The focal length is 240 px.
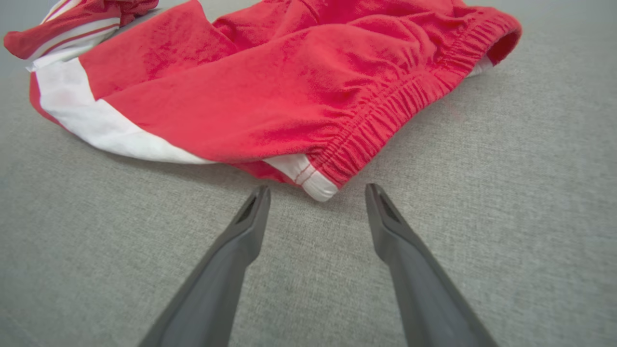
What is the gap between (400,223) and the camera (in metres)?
0.083

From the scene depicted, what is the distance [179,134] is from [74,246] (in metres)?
0.092

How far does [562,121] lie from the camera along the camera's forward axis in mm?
139

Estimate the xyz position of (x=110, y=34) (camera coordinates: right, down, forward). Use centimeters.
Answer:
(-27.9, -19.4, 32.4)

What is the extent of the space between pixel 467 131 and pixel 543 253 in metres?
0.073

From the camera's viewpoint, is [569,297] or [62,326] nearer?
[569,297]

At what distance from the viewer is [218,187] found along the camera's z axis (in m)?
0.141

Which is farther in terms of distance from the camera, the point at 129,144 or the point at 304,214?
the point at 129,144

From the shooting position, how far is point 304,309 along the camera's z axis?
103 mm

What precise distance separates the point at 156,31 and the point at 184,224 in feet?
0.523

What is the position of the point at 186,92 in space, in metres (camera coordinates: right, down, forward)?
(-0.080, -0.052, 0.155)

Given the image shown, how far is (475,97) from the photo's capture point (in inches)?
6.23

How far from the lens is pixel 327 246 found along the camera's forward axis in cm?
11.4

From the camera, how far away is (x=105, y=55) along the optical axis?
19.0cm

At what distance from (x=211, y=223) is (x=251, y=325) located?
55 mm

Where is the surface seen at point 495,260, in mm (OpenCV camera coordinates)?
(81, 39, 101)

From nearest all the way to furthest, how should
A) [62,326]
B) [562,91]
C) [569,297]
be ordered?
[569,297] < [62,326] < [562,91]

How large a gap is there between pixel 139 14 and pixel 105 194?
0.386 metres

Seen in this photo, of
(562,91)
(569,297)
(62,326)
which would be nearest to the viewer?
(569,297)

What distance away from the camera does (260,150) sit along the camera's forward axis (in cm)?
11.2

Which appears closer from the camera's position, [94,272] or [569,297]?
[569,297]

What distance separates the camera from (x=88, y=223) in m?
0.143
